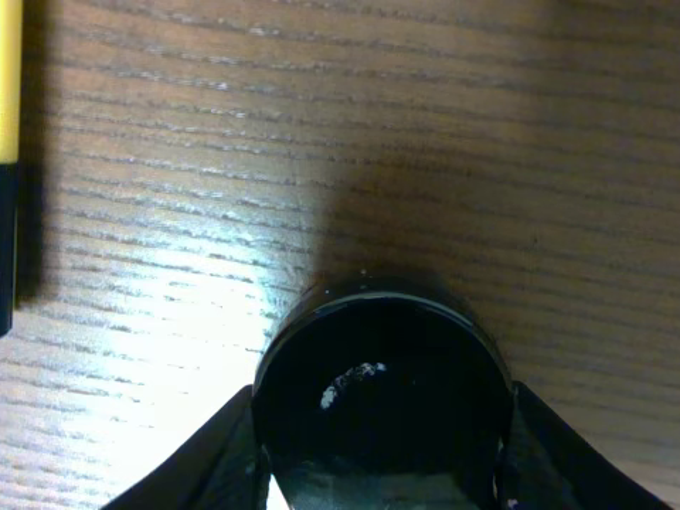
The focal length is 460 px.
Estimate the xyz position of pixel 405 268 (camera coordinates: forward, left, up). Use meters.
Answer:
(0.090, -0.013, -0.003)

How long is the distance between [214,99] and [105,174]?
0.026 m

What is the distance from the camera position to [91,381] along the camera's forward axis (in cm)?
10.2

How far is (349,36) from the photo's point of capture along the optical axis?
0.269ft

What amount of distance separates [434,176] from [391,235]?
0.014m

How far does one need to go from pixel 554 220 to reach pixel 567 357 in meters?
0.029

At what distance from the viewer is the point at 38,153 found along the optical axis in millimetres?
92

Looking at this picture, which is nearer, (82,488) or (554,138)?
(554,138)

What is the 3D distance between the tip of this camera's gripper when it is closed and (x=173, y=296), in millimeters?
48

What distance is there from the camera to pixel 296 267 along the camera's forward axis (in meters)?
0.092

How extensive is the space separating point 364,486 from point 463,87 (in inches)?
2.89

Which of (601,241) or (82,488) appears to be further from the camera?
(82,488)

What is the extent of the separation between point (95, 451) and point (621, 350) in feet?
0.376

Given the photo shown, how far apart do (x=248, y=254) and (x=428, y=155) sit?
40 mm

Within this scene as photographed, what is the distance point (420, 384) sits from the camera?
2.99 inches

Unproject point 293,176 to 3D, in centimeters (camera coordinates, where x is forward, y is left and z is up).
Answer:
(8.9, 0.9, 1.5)

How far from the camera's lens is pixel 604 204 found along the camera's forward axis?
84mm

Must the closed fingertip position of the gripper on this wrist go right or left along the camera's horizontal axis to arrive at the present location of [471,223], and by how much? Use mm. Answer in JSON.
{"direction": "right", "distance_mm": 18}

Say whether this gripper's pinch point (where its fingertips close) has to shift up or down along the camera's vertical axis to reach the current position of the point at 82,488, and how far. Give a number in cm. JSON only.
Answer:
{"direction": "down", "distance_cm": 1.8}

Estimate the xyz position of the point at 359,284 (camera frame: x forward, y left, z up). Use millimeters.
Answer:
(84, -4, -5)

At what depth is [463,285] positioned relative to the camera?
89 mm

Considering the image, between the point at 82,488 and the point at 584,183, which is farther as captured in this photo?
the point at 82,488

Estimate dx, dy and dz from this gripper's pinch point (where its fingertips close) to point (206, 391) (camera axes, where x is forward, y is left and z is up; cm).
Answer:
(0.5, 3.6, 0.6)

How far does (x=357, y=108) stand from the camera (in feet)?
0.277

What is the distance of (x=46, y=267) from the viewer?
0.318 feet
